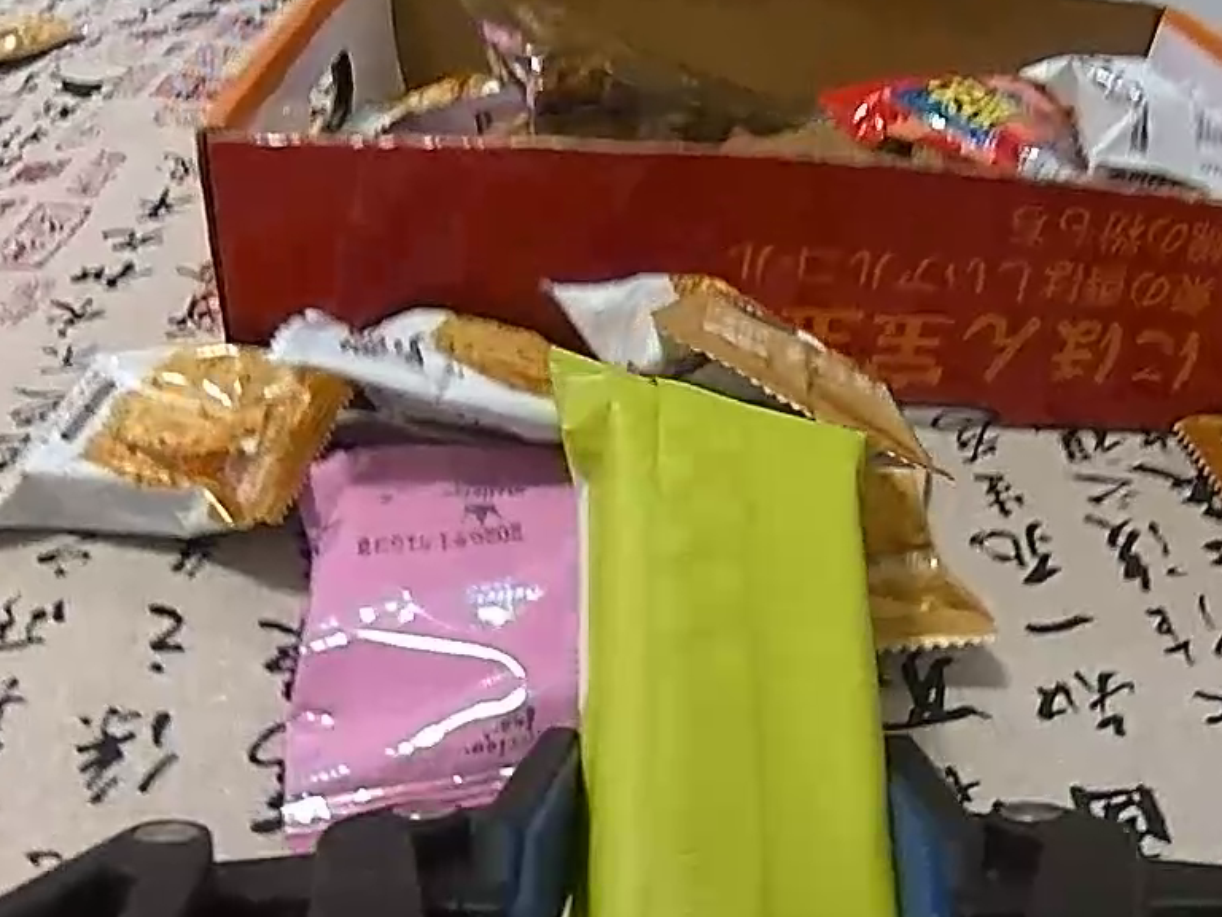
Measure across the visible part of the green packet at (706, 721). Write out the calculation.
Actual size ≈ 3.5 cm
Edges: (582, 720), (881, 723)
Apparent size = √((881 − 582)² + (723 − 720)²) = 299 px
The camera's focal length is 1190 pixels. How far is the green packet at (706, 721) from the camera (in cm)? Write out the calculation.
Depth = focal length × actual size ÷ apparent size = 1190 × 3.5 ÷ 299 = 13.9 cm
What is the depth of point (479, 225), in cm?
24.9
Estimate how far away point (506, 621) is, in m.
0.198
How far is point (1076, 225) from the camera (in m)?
0.263
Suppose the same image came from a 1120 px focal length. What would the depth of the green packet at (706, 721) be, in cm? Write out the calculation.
Depth = focal length × actual size ÷ apparent size = 1120 × 3.5 ÷ 299 = 13.1 cm
